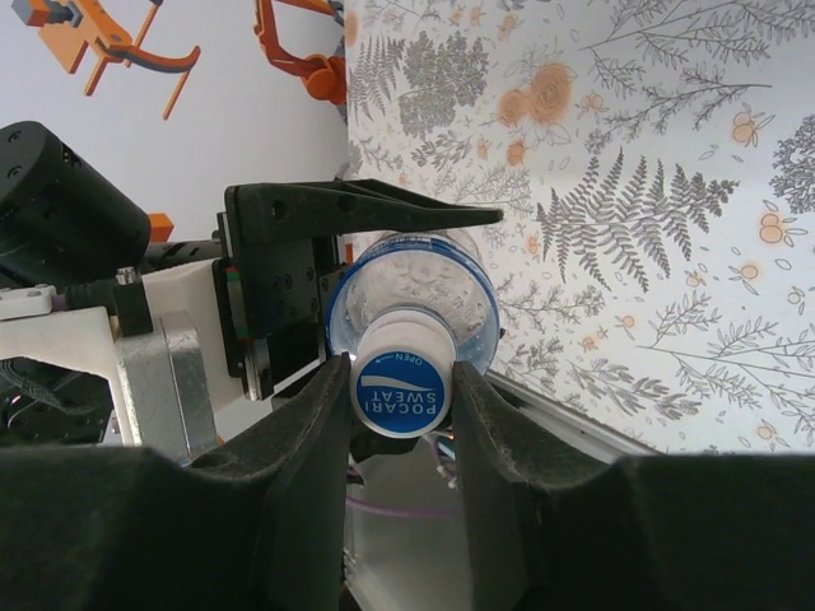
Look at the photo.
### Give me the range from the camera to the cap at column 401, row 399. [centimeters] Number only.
13.7

